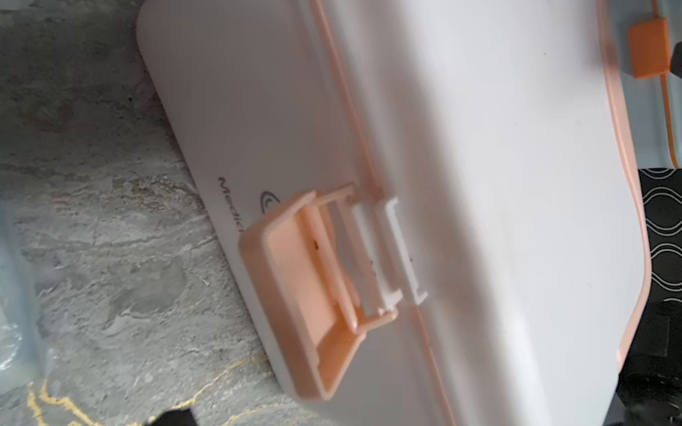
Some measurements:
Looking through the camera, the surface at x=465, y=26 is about 5 inches away.
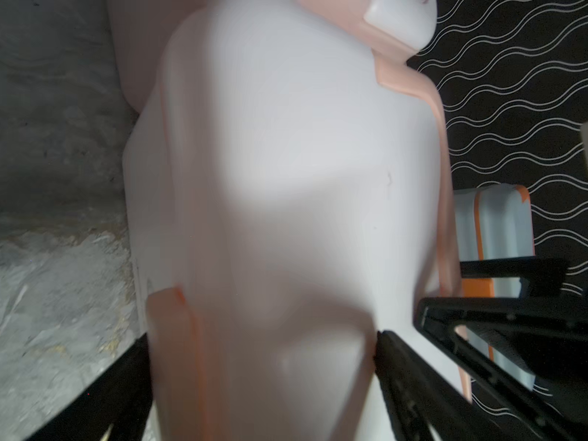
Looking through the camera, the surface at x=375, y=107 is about 4 inches away.
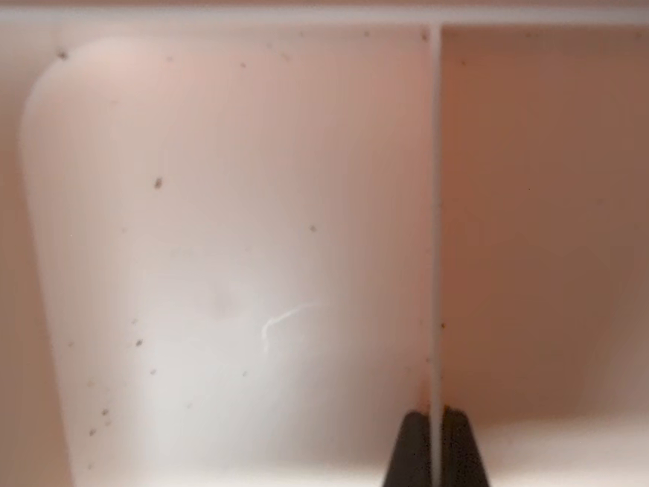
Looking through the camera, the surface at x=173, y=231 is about 4 inches away.
